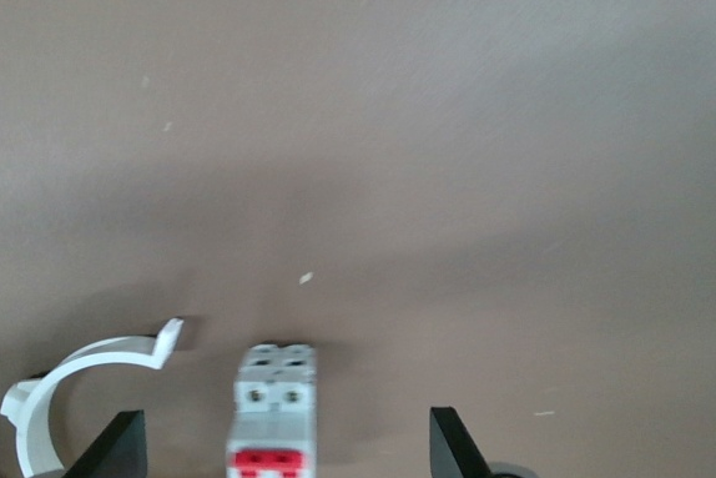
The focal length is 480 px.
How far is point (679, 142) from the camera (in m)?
0.238
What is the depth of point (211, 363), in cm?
26.7
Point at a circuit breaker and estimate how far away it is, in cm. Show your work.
Pixel: (271, 452)
Endpoints: (230, 436), (314, 436)
Size in pixels = 314 - 230 = 84 px
Actual size ~ 3.7 cm
Depth = focal length * actual size / size in pixels = 480 * 3.7 / 84 = 21.1 cm
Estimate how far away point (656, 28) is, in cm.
22.6
